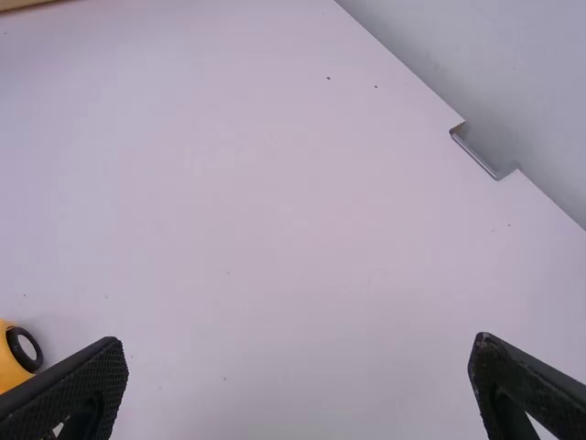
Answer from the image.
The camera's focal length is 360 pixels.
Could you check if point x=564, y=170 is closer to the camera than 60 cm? Yes
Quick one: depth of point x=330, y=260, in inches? 10.2 in
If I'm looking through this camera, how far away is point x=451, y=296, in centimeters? 25.8 cm
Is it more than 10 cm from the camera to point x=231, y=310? Yes
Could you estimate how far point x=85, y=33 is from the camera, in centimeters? 33.7 cm
